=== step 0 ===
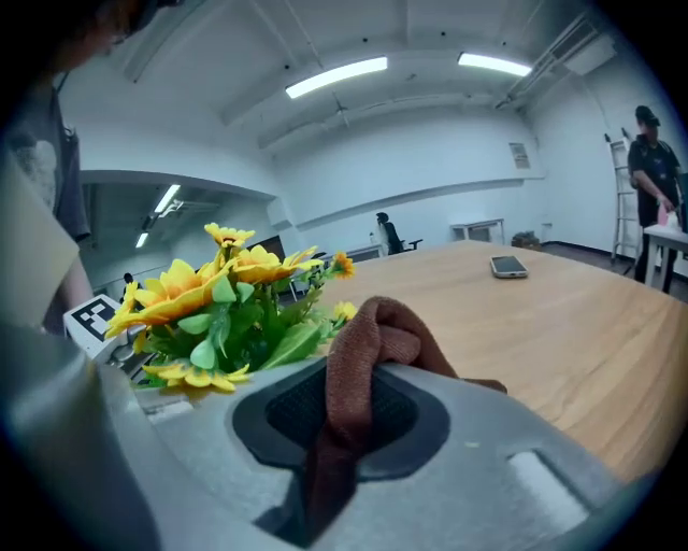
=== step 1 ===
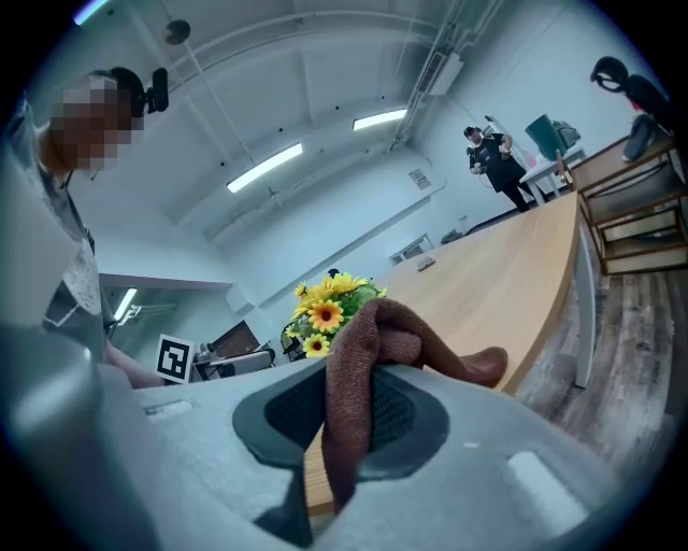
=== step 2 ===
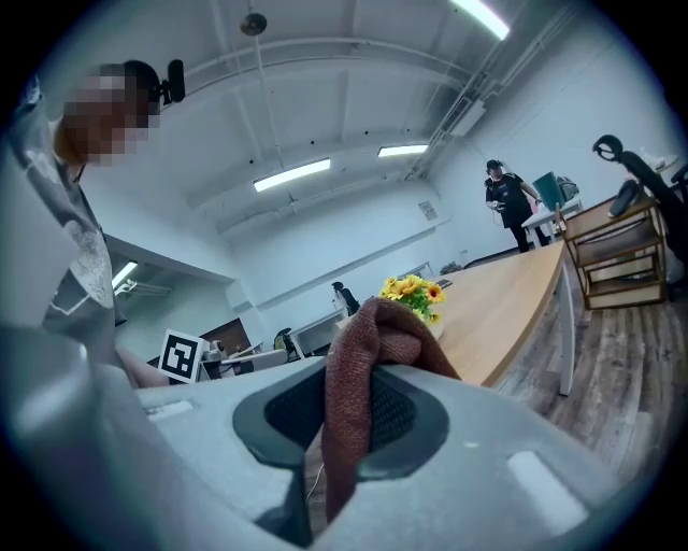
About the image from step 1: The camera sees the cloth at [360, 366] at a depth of 0.09m.
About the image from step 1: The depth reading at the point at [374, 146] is 3.19m.
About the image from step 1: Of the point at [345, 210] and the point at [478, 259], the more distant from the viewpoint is the point at [345, 210].
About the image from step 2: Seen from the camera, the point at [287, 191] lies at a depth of 3.07m.
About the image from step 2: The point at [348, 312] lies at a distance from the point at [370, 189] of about 3.12m.
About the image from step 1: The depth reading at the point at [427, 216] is 3.72m.
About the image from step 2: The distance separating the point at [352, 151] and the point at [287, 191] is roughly 1.52m.
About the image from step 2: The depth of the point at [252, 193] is 2.64m.
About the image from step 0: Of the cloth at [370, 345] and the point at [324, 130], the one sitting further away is the point at [324, 130].
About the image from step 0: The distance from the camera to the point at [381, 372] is 0.09m.
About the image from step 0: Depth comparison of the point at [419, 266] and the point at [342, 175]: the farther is the point at [342, 175].
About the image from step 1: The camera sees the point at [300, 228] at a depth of 3.36m.
